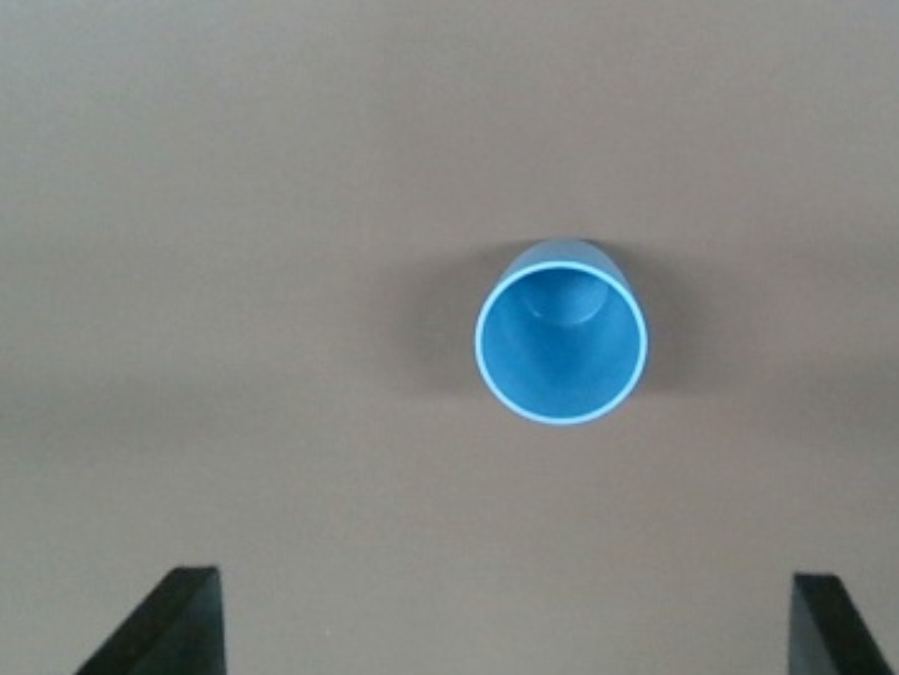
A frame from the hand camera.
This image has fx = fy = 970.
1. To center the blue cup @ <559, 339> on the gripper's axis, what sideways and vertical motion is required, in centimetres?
0.3 to the right and 3.4 down
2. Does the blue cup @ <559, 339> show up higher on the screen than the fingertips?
yes
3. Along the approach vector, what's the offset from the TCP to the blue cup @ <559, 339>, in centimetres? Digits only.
36.4
